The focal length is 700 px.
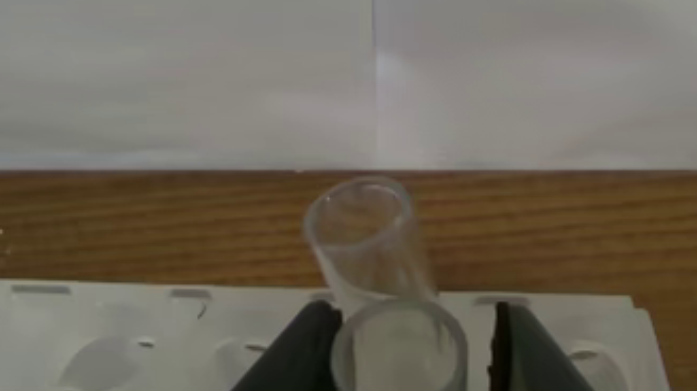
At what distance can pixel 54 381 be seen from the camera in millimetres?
139

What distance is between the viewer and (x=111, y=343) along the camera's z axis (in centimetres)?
14.3

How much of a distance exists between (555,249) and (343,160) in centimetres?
9.9

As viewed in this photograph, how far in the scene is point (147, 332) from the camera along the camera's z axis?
0.475ft

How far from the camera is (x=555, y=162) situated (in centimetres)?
30.4

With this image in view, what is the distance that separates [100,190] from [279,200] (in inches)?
3.11

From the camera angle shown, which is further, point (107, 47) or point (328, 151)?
point (328, 151)

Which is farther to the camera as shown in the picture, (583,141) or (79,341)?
(583,141)

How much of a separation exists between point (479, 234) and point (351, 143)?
68 mm

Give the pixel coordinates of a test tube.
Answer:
(400, 377)

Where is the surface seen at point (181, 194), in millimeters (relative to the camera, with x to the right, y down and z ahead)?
(-70, -1, 307)

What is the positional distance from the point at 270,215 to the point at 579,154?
5.35 inches

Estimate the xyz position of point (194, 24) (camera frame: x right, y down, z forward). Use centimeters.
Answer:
(-5.9, -6.6, 27.1)

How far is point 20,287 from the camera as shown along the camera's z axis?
0.153 m

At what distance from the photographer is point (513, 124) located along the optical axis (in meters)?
0.292

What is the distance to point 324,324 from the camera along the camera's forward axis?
9.9cm

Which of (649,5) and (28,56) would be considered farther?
(28,56)

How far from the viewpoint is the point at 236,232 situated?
0.289 meters
